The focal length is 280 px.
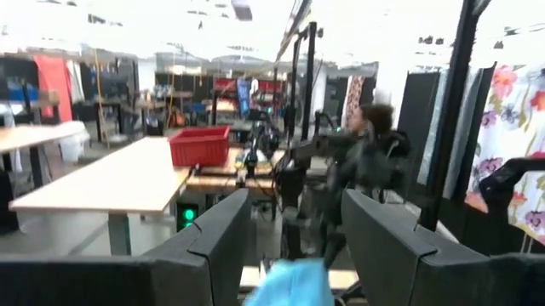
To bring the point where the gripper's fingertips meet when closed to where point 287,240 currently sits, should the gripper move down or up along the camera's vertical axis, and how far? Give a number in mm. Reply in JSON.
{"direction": "down", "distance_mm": 221}

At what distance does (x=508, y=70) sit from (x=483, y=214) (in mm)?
1283

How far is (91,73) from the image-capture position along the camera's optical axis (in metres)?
5.02

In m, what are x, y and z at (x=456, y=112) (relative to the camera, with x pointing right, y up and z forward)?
(0.453, 0.107, 0.681)

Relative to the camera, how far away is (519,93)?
7.089ft

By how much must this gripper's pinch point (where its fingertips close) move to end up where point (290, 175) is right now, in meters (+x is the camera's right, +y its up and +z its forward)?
(0.034, -0.036, 0.646)

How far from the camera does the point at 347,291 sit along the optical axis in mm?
796

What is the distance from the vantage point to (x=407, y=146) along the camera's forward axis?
90.36 inches

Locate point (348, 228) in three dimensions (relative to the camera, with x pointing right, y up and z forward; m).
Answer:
(0.026, -0.025, 0.096)

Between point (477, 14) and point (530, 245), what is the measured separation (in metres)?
2.34

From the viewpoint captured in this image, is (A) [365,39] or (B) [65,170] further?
(A) [365,39]

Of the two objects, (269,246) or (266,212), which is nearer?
(269,246)

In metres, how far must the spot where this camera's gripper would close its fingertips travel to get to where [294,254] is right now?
0.71

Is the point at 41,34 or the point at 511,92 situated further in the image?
the point at 41,34

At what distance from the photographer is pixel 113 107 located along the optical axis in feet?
16.76

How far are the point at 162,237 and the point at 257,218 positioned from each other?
40.00 inches

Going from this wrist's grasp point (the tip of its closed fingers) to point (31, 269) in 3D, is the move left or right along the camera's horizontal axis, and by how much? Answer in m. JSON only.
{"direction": "left", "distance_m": 0.040}

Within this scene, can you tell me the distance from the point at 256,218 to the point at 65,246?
1.82 metres

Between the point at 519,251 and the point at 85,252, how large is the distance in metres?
3.64

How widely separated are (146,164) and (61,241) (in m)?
1.31

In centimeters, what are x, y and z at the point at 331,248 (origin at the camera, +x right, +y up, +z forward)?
(10.1, -16.4, 48.4)

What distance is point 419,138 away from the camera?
3593 mm

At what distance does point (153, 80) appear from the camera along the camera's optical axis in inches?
201.29

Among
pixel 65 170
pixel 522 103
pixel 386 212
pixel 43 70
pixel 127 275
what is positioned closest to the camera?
pixel 127 275

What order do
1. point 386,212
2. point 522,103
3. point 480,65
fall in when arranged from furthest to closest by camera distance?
point 480,65, point 522,103, point 386,212

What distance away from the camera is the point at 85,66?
4.97m

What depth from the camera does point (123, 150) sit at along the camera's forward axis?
8.217 ft
